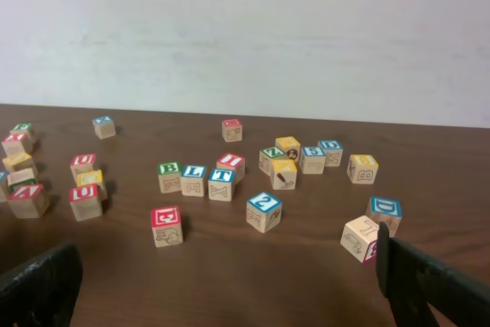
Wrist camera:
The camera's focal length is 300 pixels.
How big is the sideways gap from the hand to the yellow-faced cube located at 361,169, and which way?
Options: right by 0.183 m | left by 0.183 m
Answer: right by 0.183 m
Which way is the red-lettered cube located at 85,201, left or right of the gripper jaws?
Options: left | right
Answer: left
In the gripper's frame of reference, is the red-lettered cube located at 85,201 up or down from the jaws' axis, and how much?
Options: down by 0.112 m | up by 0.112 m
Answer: down by 0.112 m
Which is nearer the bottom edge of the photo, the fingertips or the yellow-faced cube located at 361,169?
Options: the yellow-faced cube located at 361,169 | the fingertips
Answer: the fingertips
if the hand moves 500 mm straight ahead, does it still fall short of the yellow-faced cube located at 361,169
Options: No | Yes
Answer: No
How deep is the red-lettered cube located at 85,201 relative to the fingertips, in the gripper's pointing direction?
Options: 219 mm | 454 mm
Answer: 219 mm
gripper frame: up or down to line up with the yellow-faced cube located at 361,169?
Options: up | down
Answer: down
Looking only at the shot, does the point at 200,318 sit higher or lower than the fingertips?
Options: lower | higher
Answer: lower
